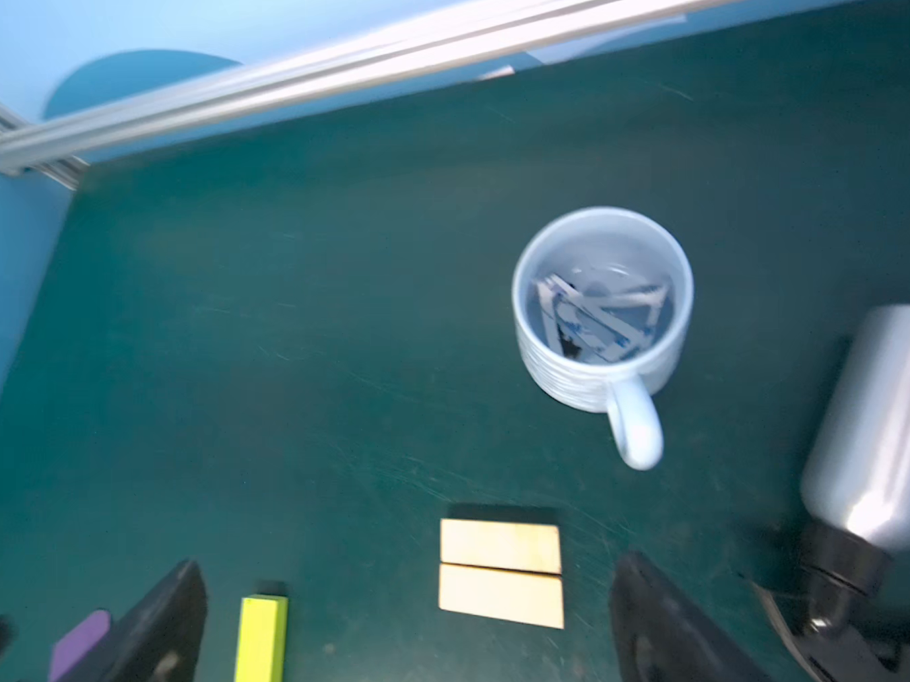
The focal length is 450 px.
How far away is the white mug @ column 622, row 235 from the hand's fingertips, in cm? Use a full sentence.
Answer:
Measured at the fingertips, my distance to the white mug @ column 622, row 235 is 24.0cm.
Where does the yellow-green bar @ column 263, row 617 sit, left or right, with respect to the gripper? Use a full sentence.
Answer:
Relative to my fingers, the yellow-green bar @ column 263, row 617 is on my left.
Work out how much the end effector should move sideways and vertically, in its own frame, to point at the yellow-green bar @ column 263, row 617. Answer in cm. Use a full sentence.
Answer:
The in-plane displacement from the gripper axis to the yellow-green bar @ column 263, row 617 amounts to 9.4cm to the left and 24.2cm down.
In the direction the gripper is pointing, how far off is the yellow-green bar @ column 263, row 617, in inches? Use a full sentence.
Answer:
For the fingertips to be even with the yellow-green bar @ column 263, row 617, the arm must advance 5.7in.
